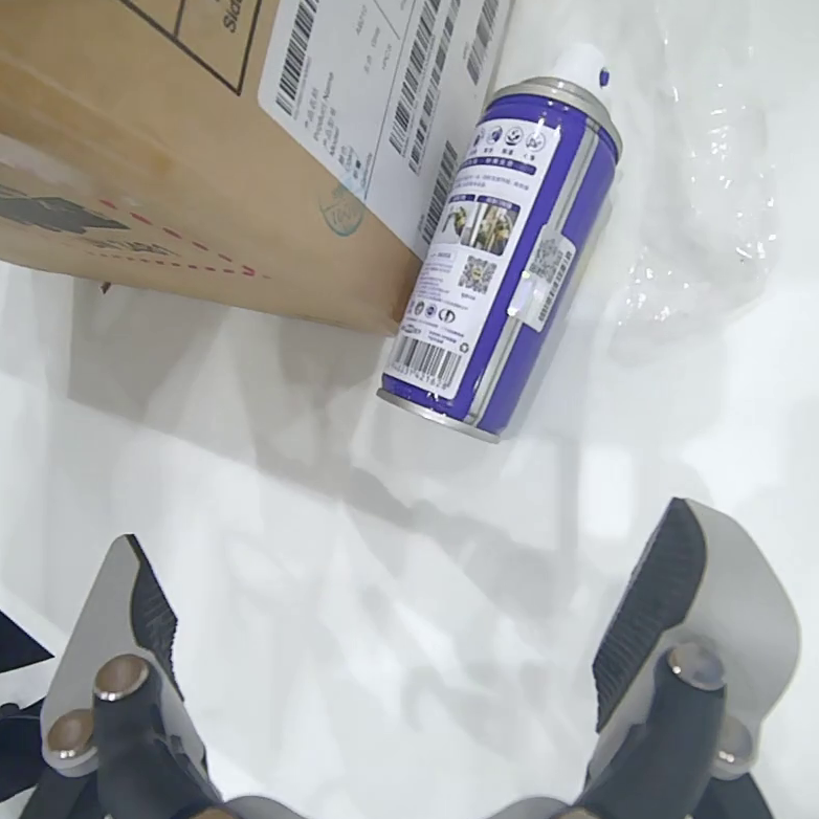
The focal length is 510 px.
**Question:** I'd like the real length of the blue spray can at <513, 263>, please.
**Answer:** about 10.7 cm

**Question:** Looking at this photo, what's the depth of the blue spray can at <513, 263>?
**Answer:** about 14.3 cm

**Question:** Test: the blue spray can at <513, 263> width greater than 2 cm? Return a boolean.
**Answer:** true

